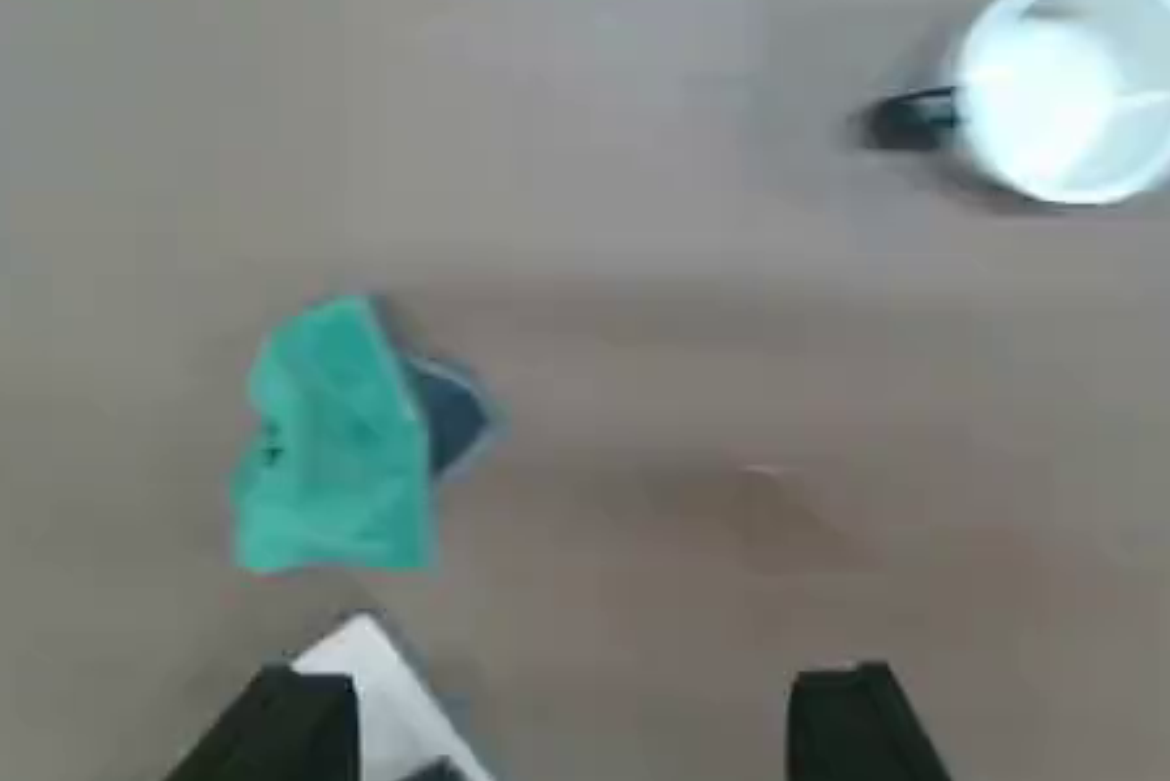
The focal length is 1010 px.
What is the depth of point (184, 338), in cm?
52.2
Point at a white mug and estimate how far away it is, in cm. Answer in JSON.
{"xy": [1082, 95], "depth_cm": 45.9}
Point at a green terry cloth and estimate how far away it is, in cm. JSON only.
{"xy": [332, 487], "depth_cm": 51.4}
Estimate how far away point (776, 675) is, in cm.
55.0
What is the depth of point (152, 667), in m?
0.567
